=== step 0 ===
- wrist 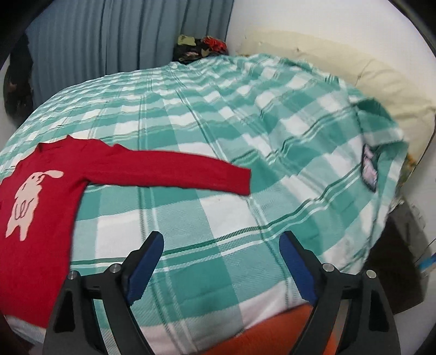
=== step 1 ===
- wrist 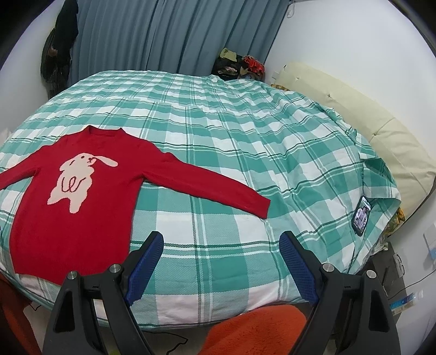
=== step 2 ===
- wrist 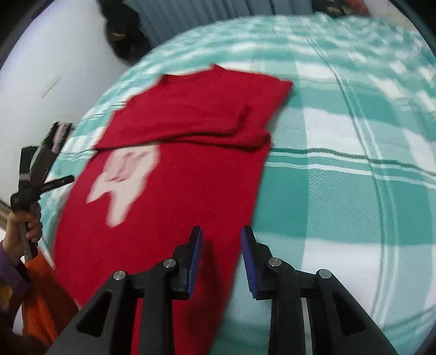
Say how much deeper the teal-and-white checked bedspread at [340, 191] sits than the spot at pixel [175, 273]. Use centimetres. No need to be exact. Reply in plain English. The teal-and-white checked bedspread at [340, 191] sits deeper in the scene than the spot at pixel [175, 273], by 5 cm.
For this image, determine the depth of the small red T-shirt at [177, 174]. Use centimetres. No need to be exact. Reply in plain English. As far as I can tell, the small red T-shirt at [177, 174] is 17 cm from the camera.
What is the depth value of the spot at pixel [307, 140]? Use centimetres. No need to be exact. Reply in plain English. Relative to the camera, the spot at pixel [307, 140] sits at a depth of 16 cm.
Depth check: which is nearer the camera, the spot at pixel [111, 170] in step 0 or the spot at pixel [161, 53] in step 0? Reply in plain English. Of the two, the spot at pixel [111, 170] in step 0 and the spot at pixel [161, 53] in step 0, the one nearest the camera is the spot at pixel [111, 170] in step 0.
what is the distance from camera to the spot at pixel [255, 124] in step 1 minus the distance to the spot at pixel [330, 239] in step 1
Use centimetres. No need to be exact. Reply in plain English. Seen from the camera, the spot at pixel [255, 124] in step 1 lies further off than the spot at pixel [330, 239] in step 1 by about 39 cm.
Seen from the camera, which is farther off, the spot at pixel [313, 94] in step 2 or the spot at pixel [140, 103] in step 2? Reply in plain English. Between the spot at pixel [313, 94] in step 2 and the spot at pixel [140, 103] in step 2, the one lying at greater depth is the spot at pixel [140, 103] in step 2.
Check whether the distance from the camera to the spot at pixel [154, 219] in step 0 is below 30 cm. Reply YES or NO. YES
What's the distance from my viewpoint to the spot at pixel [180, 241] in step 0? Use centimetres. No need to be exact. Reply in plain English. The z-distance from the camera to the spot at pixel [180, 241] in step 0 is 22 cm.
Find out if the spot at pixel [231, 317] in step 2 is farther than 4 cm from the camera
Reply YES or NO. YES
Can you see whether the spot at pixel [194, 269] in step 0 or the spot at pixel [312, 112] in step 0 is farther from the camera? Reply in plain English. For the spot at pixel [194, 269] in step 0 versus the spot at pixel [312, 112] in step 0, the deeper object is the spot at pixel [312, 112] in step 0.
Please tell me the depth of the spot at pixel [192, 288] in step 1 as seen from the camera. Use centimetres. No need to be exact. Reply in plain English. The distance from the camera to the spot at pixel [192, 288] in step 1 comes out to 25 cm.
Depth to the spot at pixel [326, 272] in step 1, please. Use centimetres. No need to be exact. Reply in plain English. Looking through the camera, the spot at pixel [326, 272] in step 1 is about 6 cm away.
